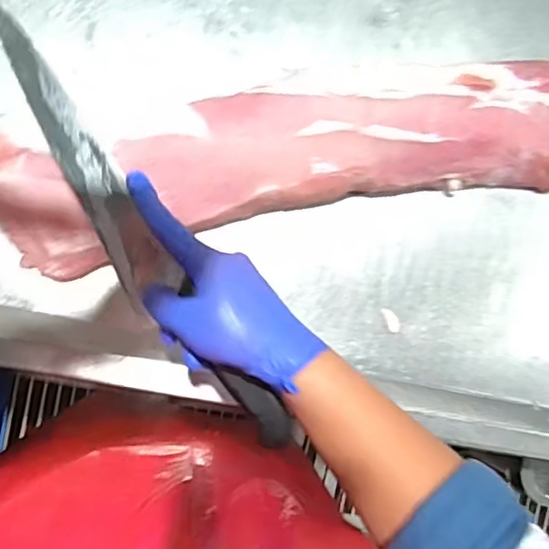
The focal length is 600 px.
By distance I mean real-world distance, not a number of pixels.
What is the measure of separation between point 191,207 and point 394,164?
0.604ft

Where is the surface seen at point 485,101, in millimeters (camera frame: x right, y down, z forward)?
(189, -152, 550)

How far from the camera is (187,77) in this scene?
54.6 cm

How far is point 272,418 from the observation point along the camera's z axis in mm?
428

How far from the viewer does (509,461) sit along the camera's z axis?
2.334ft

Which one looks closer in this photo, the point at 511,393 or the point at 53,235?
the point at 53,235

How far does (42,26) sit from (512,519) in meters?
0.534

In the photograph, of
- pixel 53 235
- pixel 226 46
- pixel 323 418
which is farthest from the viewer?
pixel 226 46

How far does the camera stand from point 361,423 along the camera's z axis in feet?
1.242

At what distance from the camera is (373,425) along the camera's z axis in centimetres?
37.6

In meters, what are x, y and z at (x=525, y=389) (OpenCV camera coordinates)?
(0.253, 0.117, 0.587)

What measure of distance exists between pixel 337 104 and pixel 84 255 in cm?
25.0

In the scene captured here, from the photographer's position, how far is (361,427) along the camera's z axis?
1.238ft

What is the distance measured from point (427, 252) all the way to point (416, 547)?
302 mm

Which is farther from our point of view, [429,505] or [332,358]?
[332,358]

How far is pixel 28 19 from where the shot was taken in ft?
1.809

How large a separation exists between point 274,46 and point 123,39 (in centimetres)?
13.2

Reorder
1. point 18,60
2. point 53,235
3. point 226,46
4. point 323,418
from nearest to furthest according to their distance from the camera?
point 323,418 → point 18,60 → point 53,235 → point 226,46

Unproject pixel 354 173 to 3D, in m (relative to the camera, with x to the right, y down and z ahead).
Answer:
(0.071, -0.087, 0.543)

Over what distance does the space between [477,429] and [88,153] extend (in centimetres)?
40.7

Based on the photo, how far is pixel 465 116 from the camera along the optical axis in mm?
546

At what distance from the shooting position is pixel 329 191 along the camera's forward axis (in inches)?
21.51
